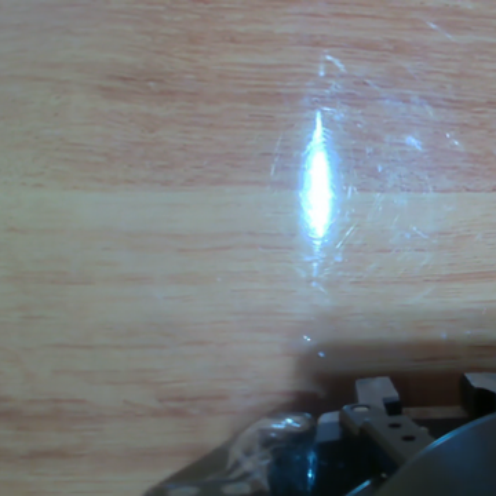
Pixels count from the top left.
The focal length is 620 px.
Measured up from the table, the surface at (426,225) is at 0.0 inches.
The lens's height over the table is 9.7 inches.
